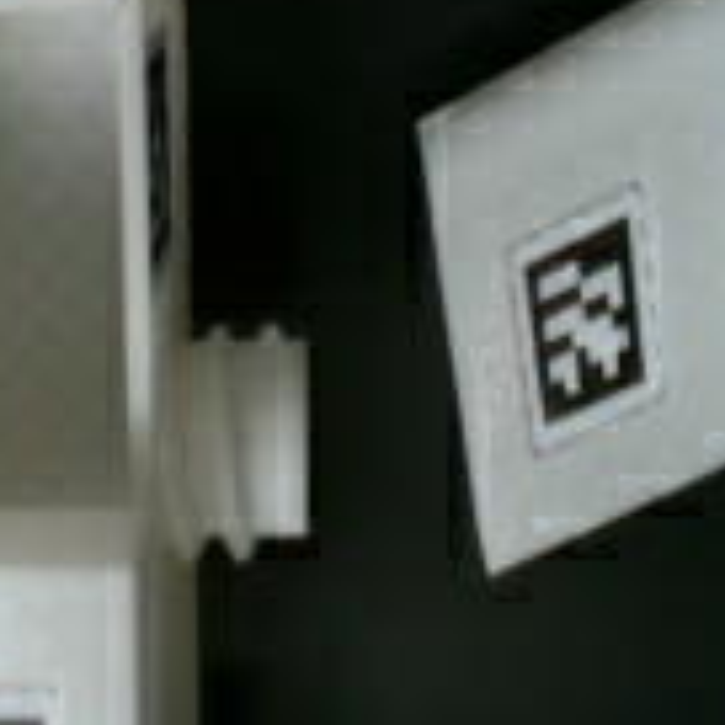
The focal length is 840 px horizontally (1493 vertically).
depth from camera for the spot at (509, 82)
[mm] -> 168 mm.
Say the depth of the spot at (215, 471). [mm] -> 142 mm.
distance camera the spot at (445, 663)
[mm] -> 196 mm.
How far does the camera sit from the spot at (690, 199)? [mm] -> 169 mm.
